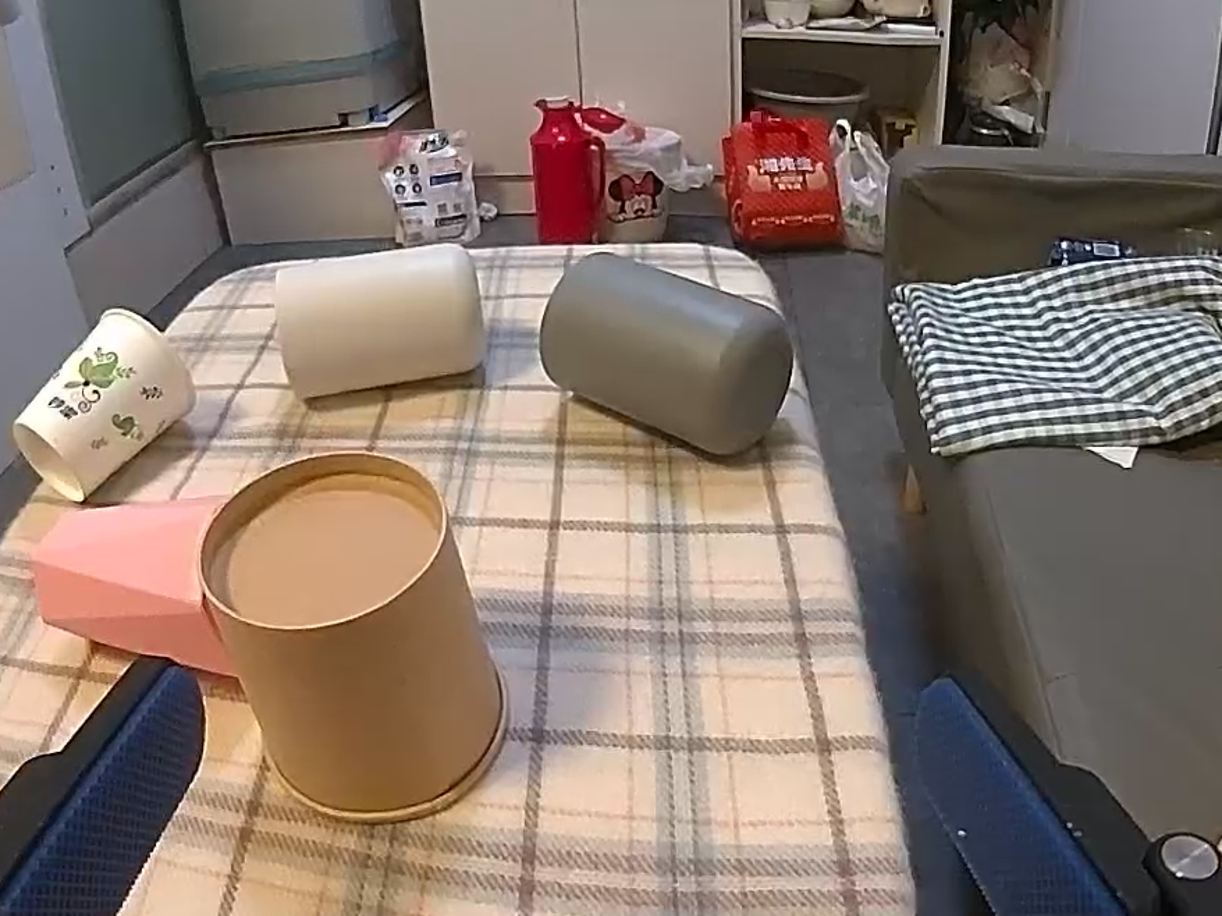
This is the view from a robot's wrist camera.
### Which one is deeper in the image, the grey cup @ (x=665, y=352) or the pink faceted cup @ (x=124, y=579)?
The farther one is the grey cup.

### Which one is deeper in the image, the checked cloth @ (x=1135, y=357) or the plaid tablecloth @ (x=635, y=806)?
The farther one is the checked cloth.

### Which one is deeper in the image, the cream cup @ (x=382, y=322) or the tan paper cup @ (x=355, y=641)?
The farther one is the cream cup.

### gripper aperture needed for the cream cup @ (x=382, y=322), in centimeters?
Just about 7.0 cm.

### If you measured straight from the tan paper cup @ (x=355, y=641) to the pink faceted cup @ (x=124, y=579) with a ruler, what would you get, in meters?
The distance is about 0.120 m.

